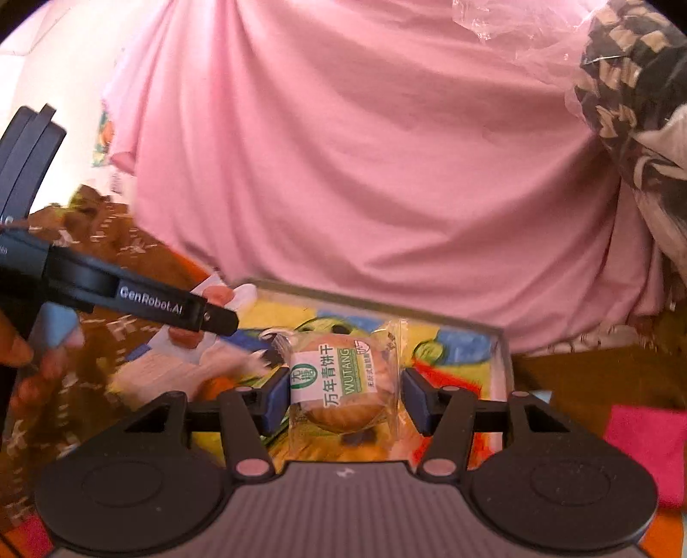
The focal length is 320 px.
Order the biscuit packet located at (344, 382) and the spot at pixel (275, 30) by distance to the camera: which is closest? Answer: The biscuit packet located at (344, 382)
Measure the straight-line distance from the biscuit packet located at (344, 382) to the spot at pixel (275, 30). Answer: 536 millimeters
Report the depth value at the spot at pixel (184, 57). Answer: 387 millimeters
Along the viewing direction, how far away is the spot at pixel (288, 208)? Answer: 407 millimeters
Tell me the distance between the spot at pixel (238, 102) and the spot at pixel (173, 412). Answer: 489 millimeters
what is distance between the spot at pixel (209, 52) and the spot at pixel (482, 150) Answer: 466 millimeters
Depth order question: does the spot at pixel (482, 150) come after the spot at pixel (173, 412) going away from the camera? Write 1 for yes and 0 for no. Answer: 1
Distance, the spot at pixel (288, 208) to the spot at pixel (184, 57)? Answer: 372 millimeters
